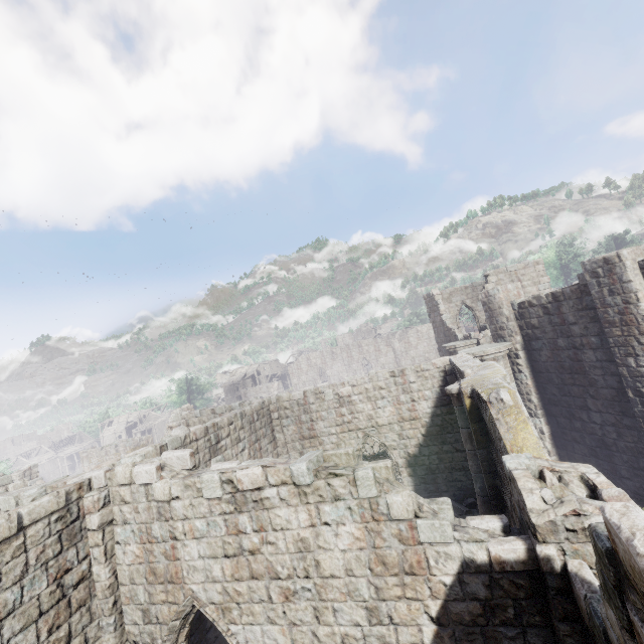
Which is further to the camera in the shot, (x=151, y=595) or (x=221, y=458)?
(x=221, y=458)

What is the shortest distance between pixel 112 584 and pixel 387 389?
11261 mm

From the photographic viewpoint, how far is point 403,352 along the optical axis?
52094 mm

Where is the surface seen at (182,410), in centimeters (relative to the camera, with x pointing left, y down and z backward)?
(1035, 654, -2392)

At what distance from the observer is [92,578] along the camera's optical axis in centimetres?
699

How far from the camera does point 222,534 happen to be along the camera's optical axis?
21.2 ft

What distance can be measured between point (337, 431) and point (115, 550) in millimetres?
9947

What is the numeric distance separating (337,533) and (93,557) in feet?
18.4

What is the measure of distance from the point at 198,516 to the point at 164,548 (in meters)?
1.17

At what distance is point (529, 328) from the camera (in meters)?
14.0

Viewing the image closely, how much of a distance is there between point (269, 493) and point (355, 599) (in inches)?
91.1

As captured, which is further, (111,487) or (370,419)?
(370,419)

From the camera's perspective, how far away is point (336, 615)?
18.9ft

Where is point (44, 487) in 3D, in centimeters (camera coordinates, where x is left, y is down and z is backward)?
(691, 412, -802)

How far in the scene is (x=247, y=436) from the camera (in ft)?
45.4

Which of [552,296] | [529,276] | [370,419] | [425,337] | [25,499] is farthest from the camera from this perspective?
[425,337]

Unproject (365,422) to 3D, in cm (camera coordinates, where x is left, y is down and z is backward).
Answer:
(-207, 472, -1520)

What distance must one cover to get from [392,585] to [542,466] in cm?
324

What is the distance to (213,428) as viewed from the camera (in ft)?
39.2

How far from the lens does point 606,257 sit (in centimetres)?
1025

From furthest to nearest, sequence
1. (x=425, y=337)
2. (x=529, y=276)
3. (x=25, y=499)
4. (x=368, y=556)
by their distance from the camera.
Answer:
(x=425, y=337)
(x=529, y=276)
(x=25, y=499)
(x=368, y=556)

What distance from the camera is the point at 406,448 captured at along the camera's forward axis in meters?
14.8

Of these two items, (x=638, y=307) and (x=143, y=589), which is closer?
(x=143, y=589)
